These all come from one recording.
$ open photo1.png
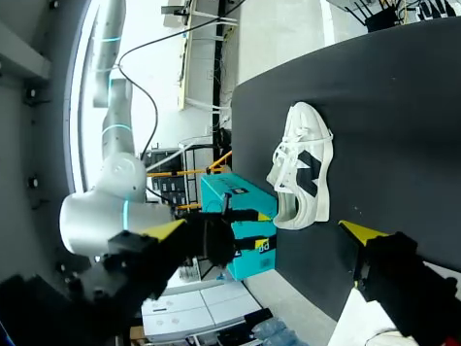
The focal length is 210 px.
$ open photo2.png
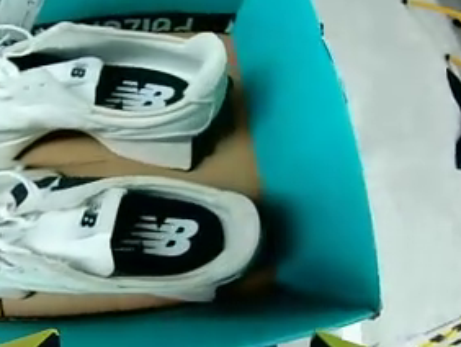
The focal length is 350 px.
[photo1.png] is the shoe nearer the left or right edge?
Right
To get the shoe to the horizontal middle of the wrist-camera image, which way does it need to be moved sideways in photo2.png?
Right
